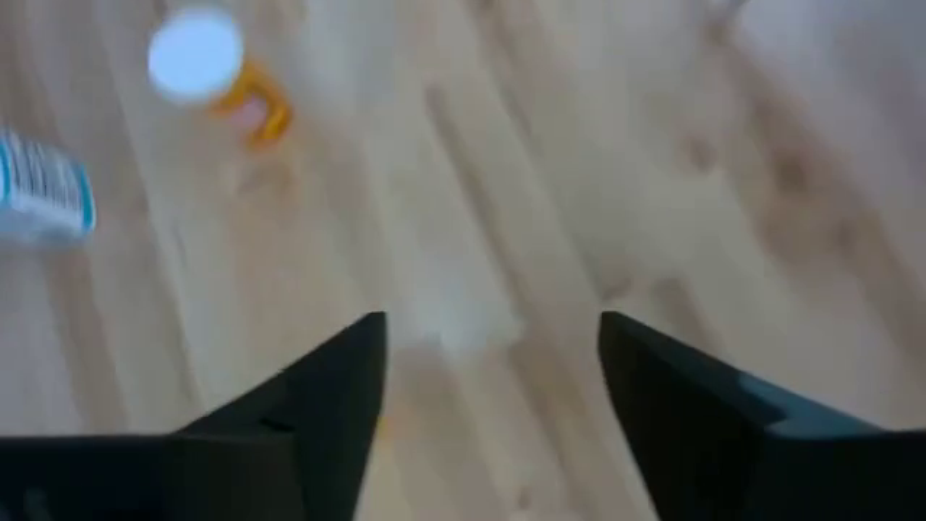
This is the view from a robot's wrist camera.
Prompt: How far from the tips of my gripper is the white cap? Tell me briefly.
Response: About 8.5 inches.

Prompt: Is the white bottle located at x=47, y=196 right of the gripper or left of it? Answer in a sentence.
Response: For the white bottle located at x=47, y=196, it's left.

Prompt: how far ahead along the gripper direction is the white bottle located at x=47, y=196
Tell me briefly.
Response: 6.0 inches in the pointing direction.

